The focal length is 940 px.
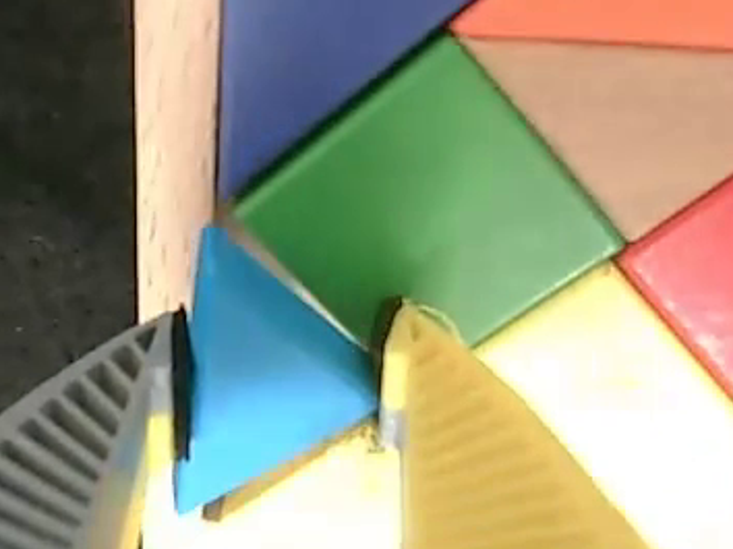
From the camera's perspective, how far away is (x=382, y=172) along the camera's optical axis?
120 millimetres

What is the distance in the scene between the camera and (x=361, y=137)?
11.8 centimetres

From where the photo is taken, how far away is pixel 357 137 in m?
0.118

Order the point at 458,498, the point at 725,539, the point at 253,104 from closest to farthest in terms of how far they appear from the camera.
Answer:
the point at 458,498, the point at 253,104, the point at 725,539

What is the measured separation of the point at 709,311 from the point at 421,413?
0.045 m

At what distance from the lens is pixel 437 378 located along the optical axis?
0.112m

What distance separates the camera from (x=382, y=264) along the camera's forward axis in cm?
12.6

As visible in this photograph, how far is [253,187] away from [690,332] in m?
0.060

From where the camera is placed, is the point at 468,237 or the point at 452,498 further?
the point at 468,237

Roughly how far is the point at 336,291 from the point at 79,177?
0.038m

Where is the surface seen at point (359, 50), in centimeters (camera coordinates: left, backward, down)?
(0.1, -11.3, -2.7)

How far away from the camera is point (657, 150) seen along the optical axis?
12.0 cm

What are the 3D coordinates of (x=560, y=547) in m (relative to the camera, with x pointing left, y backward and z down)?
(-0.017, -0.091, 0.024)

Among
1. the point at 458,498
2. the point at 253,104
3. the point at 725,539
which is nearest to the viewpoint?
the point at 458,498

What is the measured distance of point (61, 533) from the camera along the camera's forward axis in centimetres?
8.7

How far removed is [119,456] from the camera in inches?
3.86

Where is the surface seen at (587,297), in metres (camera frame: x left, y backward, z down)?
(-0.029, -0.131, 0.003)

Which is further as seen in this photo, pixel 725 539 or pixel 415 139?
pixel 725 539

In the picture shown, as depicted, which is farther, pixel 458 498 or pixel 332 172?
pixel 332 172

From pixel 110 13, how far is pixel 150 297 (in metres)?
0.040

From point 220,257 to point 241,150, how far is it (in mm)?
21

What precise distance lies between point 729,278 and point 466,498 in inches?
2.04

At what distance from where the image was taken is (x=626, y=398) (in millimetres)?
138
